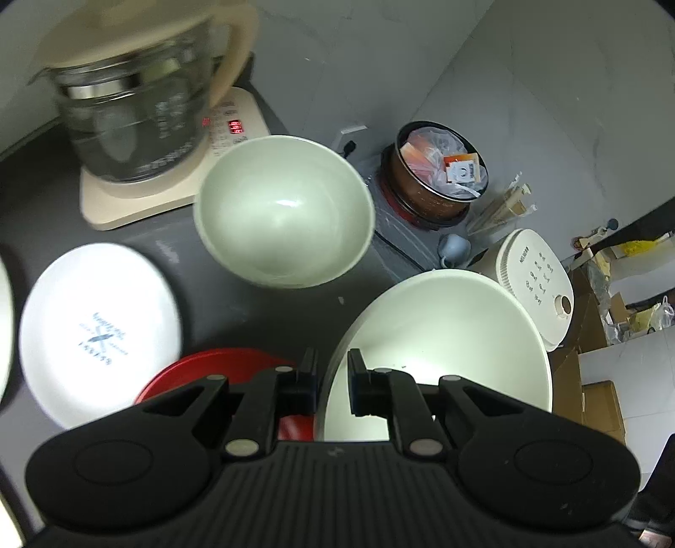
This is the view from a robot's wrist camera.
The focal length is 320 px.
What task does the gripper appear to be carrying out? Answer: Handling or moving a bowl.
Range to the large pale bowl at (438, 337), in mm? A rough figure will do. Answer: 200 mm.
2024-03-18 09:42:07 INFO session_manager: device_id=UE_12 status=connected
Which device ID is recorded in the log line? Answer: UE_12
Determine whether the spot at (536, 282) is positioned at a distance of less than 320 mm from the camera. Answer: No.
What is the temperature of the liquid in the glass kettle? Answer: The photo cannot show that.
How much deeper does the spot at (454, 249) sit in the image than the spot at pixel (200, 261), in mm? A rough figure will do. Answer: 360 mm.
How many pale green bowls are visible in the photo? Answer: There are two pale green bowls.
